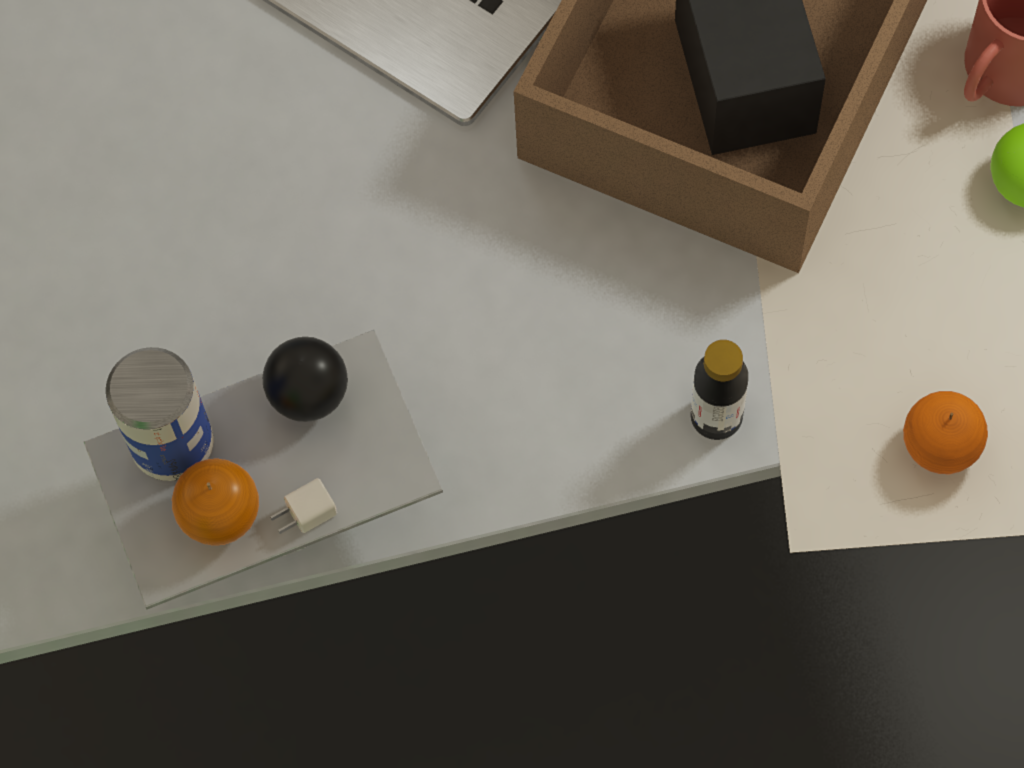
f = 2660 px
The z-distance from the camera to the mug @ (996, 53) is 2.2m.
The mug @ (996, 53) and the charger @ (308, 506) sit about 0.7m from each other.
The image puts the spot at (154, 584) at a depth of 2.1m.
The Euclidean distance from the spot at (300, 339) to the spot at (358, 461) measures 0.1m.
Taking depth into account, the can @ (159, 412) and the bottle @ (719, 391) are 0.4m apart.
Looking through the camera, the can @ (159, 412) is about 2.0m away.
